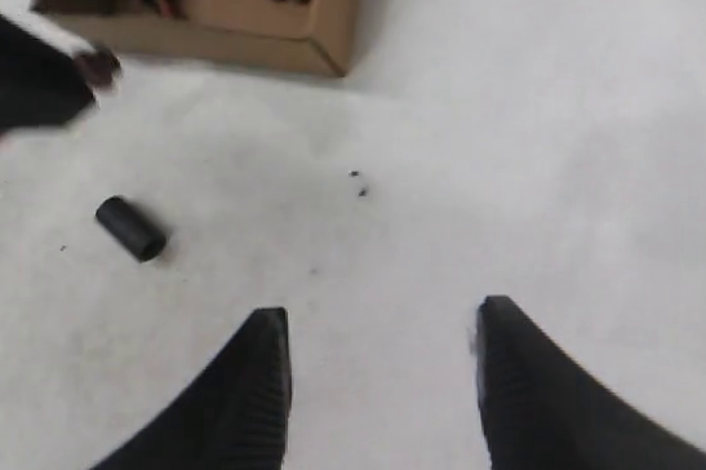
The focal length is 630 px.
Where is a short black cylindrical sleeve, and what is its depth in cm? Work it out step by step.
Pixel: (132, 227)
Edges: (104, 200), (161, 254)
Span in the image = √((161 − 104)² + (254 − 200)²) = 79 px
Physical span ≈ 4.0 cm
Depth = focal length × physical span / span in the image = 630 × 4.0 / 79 = 31.9 cm
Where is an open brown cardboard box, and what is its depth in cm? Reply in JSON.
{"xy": [216, 39], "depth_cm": 29.3}
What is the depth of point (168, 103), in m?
0.337
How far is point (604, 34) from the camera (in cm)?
29.7
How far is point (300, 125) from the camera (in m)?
0.320
